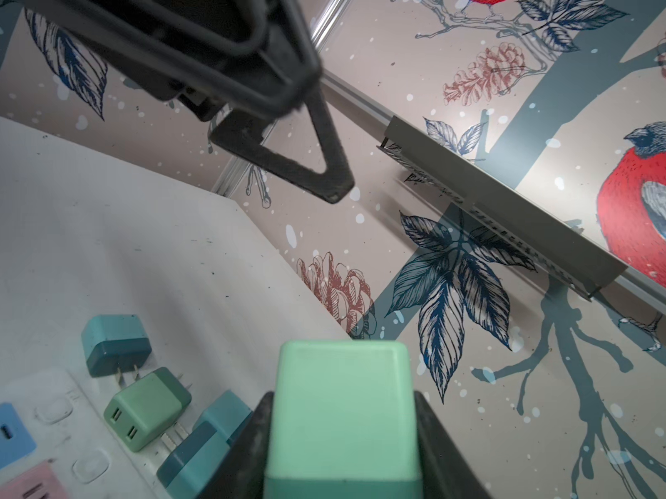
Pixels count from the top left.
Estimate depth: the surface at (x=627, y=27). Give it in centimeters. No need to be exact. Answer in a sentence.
Seen from the camera, the surface at (x=627, y=27) lies at a depth of 49 centimeters.

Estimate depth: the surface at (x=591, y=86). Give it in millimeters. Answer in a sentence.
The z-distance from the camera to the surface at (x=591, y=86) is 508 millimeters.

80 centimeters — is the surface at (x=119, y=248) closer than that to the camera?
yes

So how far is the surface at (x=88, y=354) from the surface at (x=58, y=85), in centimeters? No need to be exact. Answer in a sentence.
The actual distance between the surface at (x=88, y=354) and the surface at (x=58, y=85) is close to 53 centimeters.

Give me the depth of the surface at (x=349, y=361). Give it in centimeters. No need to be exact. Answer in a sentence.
The z-distance from the camera to the surface at (x=349, y=361) is 8 centimeters.

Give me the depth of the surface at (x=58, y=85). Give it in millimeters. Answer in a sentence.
The surface at (x=58, y=85) lies at roughly 519 millimeters from the camera.

